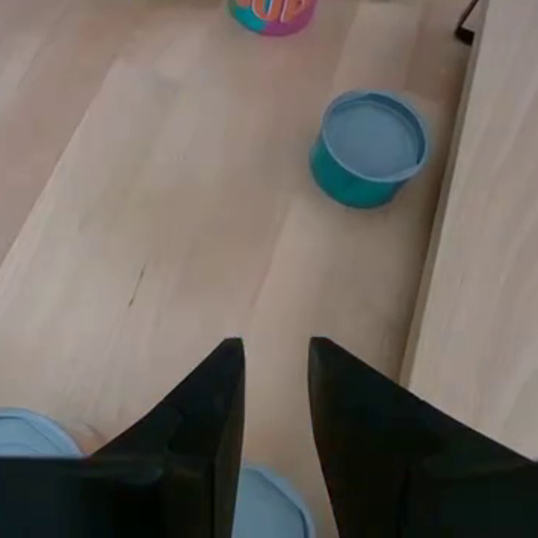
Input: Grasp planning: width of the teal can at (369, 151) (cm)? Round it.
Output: Around 6 cm, I'd say.
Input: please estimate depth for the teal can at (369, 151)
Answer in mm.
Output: Around 285 mm.
